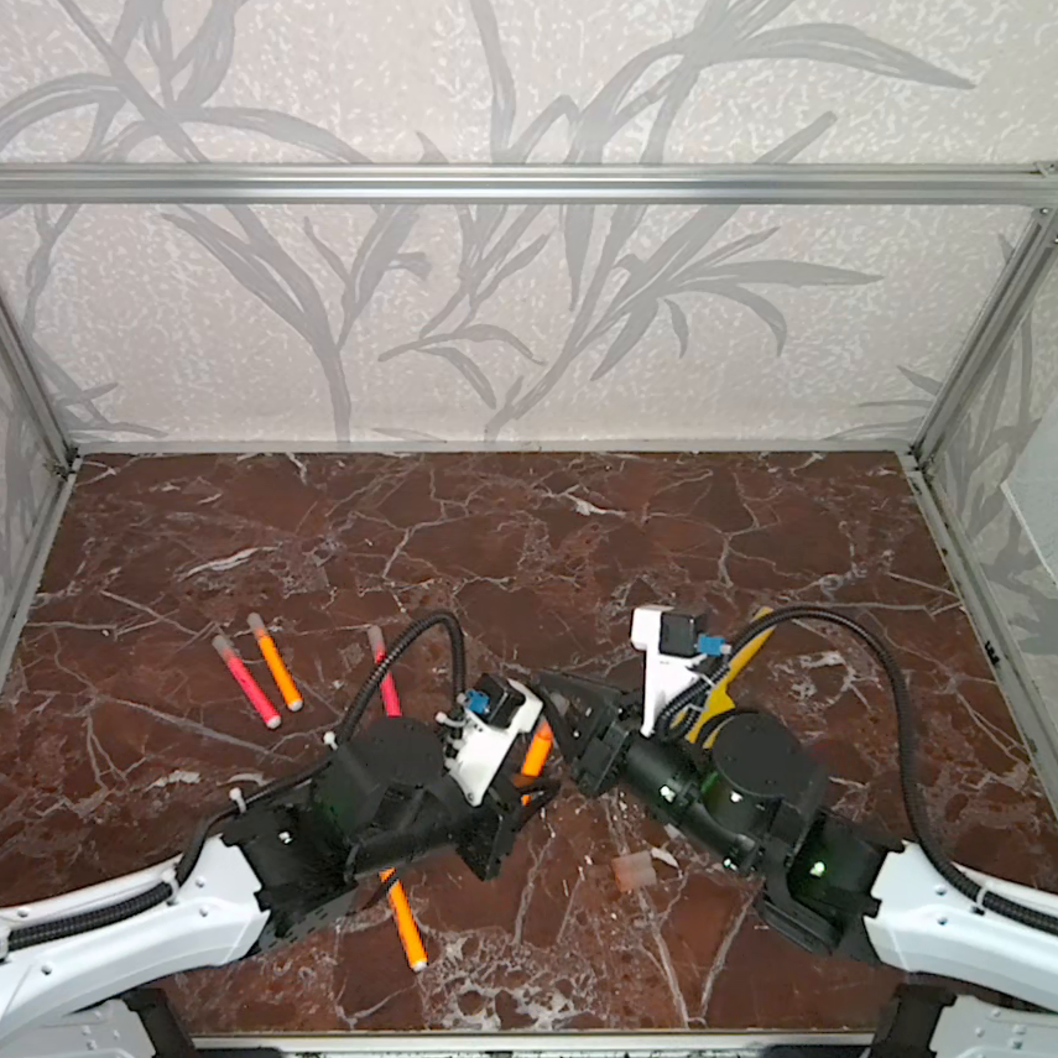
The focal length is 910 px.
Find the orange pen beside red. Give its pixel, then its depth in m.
(258, 624), 1.051 m
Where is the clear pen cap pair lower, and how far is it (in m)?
(634, 871), 0.868 m
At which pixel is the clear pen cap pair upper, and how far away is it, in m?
(630, 875), 0.869 m
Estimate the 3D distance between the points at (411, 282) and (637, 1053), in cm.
83.4
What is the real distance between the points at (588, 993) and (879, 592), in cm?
59.0
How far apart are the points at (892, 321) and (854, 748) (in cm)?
53.8
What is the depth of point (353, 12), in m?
0.862
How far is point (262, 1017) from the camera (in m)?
0.798
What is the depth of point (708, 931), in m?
0.838
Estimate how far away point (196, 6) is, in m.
0.852
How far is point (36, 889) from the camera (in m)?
0.874
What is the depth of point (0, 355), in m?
1.107
